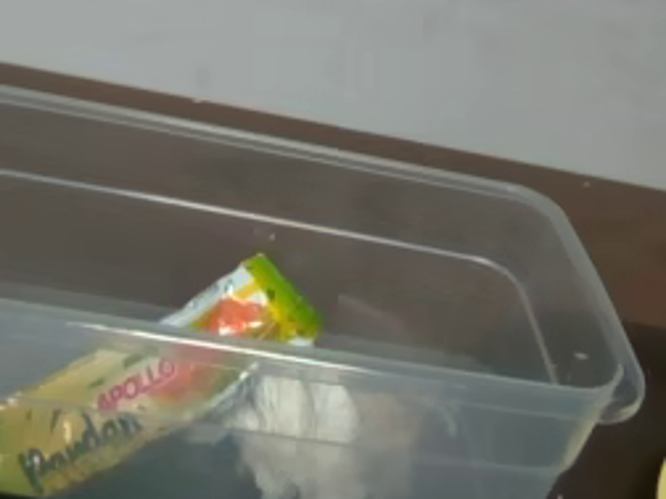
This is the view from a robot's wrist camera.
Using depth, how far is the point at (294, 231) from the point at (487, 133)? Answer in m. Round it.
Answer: 0.31 m
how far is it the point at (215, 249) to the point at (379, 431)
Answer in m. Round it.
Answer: 0.14 m
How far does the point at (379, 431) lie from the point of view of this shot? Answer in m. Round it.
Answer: 0.24 m
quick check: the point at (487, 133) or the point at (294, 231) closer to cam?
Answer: the point at (294, 231)
